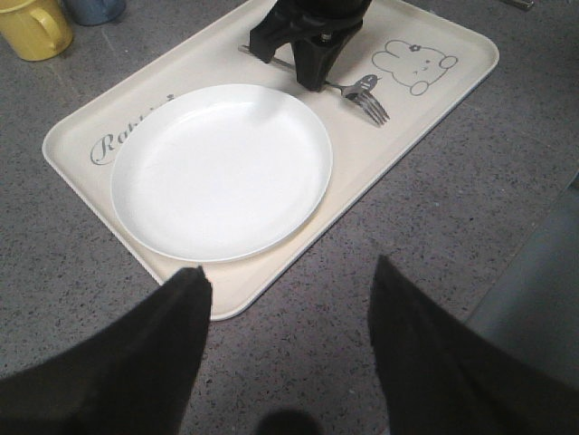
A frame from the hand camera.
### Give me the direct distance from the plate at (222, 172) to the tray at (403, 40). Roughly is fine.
24 cm.

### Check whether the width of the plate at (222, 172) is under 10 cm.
No.

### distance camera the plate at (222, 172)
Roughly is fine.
38 cm.

